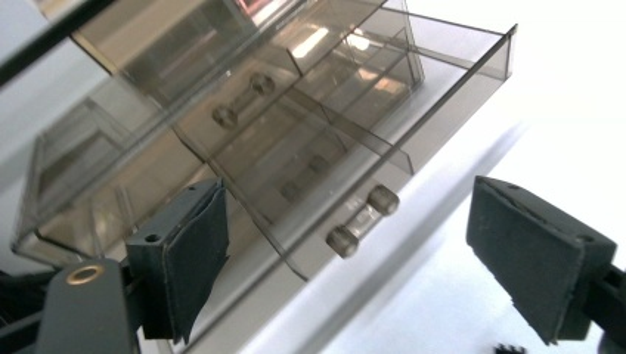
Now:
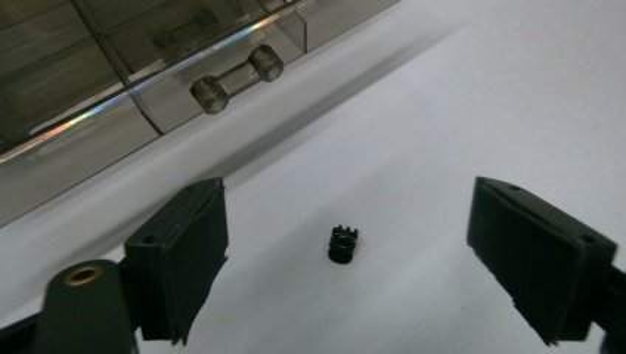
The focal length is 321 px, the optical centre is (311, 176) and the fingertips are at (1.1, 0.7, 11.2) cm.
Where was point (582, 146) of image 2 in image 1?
out of view
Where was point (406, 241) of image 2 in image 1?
out of view
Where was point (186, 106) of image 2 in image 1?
[322, 252]
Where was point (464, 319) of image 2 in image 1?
out of view
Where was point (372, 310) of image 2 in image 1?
out of view
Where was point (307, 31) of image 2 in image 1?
[411, 159]
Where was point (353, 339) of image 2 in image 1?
out of view
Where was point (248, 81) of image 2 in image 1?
[372, 221]
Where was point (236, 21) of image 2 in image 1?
[347, 163]
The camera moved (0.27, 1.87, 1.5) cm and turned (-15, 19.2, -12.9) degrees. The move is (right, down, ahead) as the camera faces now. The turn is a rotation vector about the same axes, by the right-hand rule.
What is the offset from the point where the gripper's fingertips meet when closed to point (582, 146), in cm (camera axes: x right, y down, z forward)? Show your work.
Match in image 1: out of view, so can't triangulate
Estimated depth ≈ 15.7 cm
Right of the camera = (x - centre x) * depth / focal length = (582 - 311) * 15.7 / 321 = 13.3 cm
Down from the camera = (y - centre y) * depth / focal length = (146 - 176) * 15.7 / 321 = -1.5 cm
From the fingertips = (right, down, depth) - fingertips = (13.3, -1.5, 15.7) - (1.1, 0.7, 11.2) = (12.2, -2.2, 4.5) cm
Is that point where the fingertips would close? no
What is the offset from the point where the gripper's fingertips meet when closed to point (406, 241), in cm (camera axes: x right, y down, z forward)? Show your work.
Match in image 1: out of view, so can't triangulate
Estimated depth ≈ 14.0 cm
Right of the camera = (x - centre x) * depth / focal length = (406 - 311) * 14.0 / 321 = 4.1 cm
Down from the camera = (y - centre y) * depth / focal length = (241 - 176) * 14.0 / 321 = 2.8 cm
From the fingertips = (right, down, depth) - fingertips = (4.1, 2.8, 14.0) - (1.1, 0.7, 11.2) = (3.0, 2.1, 2.8) cm
Is that point where the fingertips would close? no
